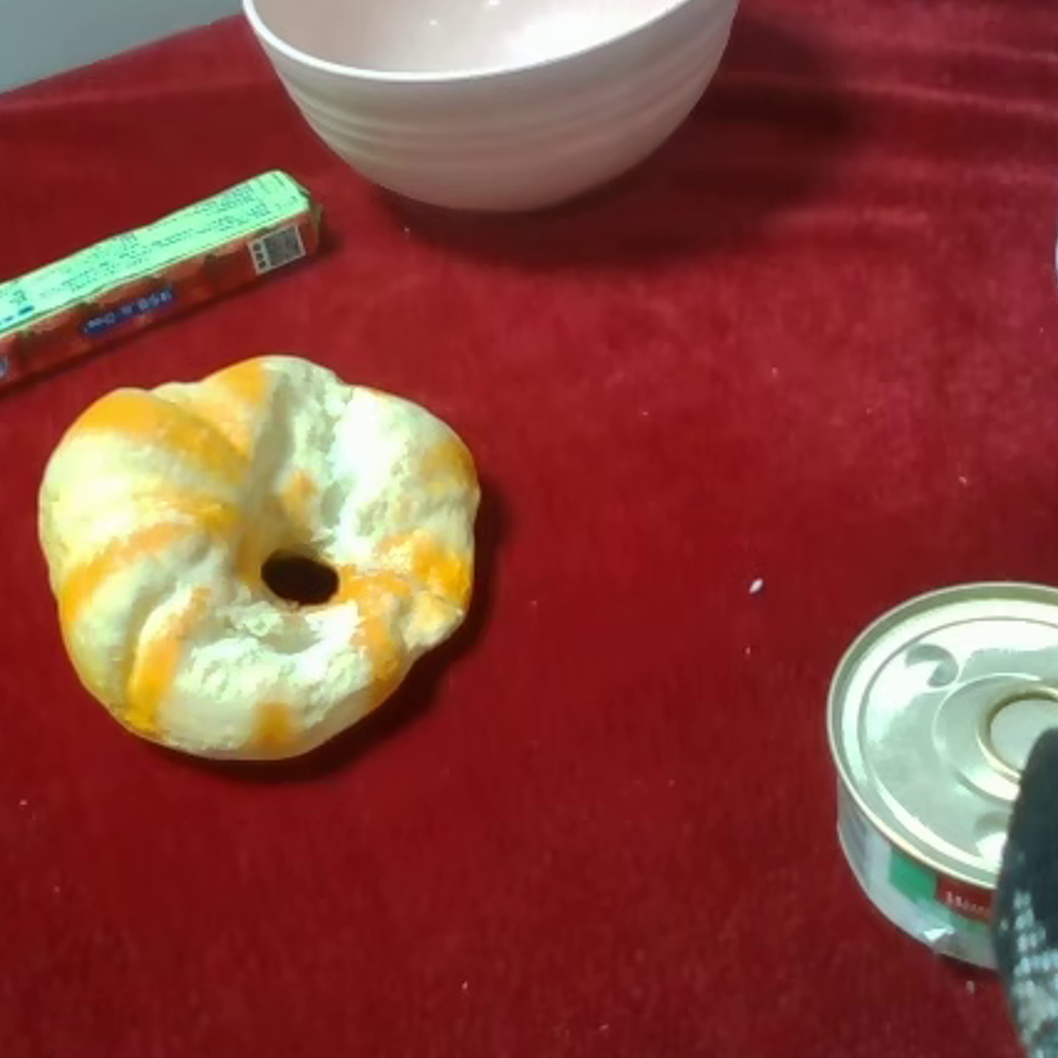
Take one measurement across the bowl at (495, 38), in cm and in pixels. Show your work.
Physical span ≈ 13.0 cm
Edges: (259, 38), (726, 38)
Apparent span = 726 - 259 = 467 px
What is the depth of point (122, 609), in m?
0.328
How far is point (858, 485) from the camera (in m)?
0.362
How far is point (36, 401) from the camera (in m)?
0.445
